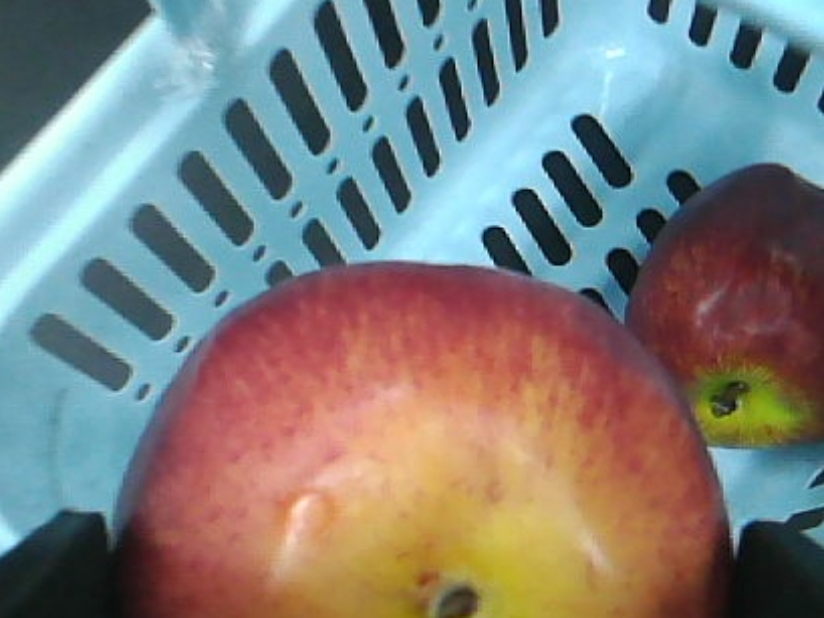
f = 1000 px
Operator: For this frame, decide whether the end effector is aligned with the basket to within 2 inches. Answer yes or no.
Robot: yes
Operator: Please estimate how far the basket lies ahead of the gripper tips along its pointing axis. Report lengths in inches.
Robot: 8.8 inches
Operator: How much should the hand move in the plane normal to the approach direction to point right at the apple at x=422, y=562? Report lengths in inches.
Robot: left 0.1 inches, then up 0.5 inches
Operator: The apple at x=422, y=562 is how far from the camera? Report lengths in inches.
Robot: 4.1 inches
